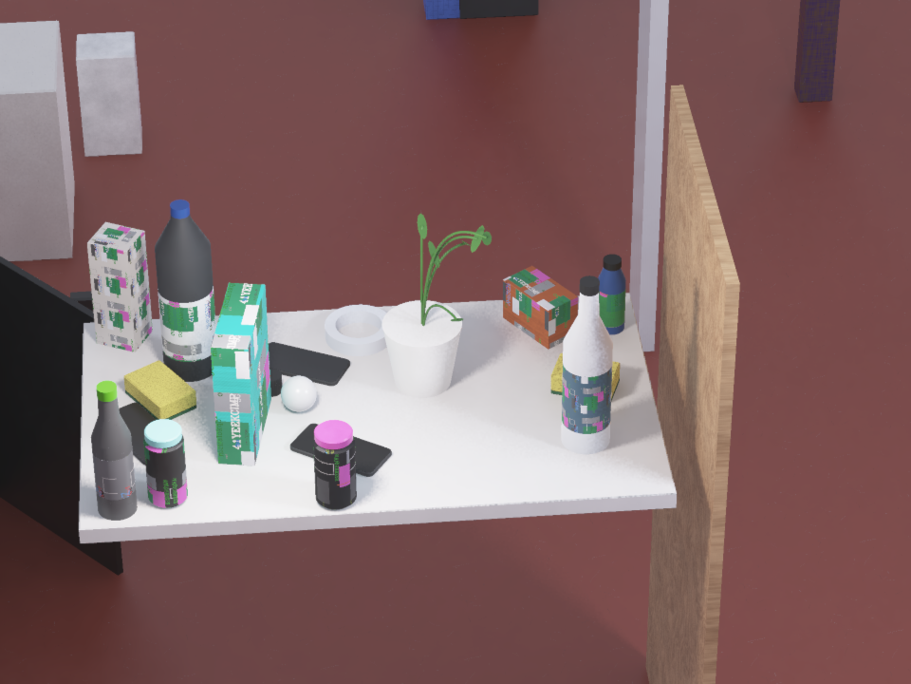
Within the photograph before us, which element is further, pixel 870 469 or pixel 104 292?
pixel 870 469

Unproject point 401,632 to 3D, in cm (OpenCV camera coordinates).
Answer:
(-10.0, 54.2, 558.7)

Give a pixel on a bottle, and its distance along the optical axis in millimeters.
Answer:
(113, 458), 4446 millimeters

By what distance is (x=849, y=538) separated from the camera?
5.80 metres

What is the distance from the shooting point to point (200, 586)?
569.5cm

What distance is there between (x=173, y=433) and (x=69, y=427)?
116.0 cm

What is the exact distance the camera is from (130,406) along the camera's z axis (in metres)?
4.73

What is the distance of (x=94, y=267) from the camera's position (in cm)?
478.9

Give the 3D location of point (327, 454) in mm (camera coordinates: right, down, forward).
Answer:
(-191, 168, 4465)

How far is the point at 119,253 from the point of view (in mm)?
4751

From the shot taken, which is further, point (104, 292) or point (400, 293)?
point (400, 293)

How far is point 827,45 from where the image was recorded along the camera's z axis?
700.5 cm

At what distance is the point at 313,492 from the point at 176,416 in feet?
0.96

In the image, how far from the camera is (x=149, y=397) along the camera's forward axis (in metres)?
4.71

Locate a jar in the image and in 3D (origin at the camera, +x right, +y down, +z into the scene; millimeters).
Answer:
(165, 464), at (-435, 183, 4482)

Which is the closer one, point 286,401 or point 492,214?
point 286,401

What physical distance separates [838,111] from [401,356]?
2.62 m

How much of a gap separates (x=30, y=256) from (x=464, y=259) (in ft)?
3.13

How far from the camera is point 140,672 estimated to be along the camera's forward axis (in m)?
5.50
